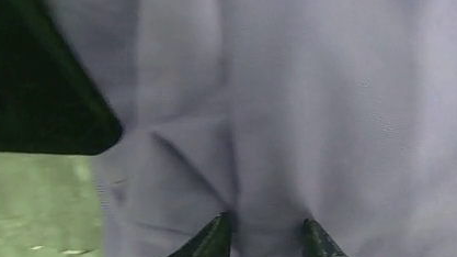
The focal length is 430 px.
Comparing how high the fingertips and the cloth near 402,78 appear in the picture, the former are lower.
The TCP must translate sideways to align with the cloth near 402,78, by 2 in to the right.
